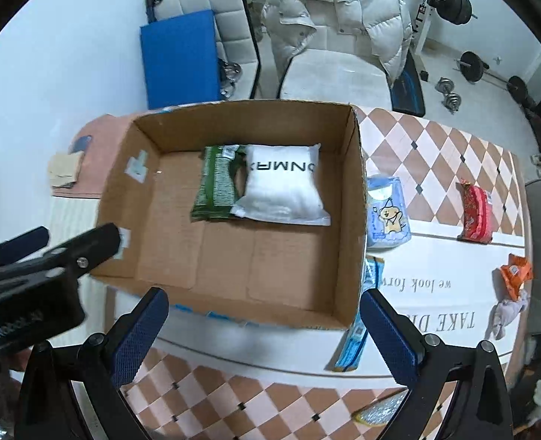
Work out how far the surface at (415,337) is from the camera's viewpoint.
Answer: About 6.8 centimetres from the camera.
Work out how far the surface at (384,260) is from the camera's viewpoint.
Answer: About 29.8 centimetres from the camera.
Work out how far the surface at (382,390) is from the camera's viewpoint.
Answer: About 24.9 centimetres from the camera.
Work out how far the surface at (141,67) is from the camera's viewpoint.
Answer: About 65.8 centimetres from the camera.
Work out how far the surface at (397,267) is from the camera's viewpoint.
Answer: About 29.2 centimetres from the camera.
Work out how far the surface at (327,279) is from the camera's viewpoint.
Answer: About 29.3 centimetres from the camera.
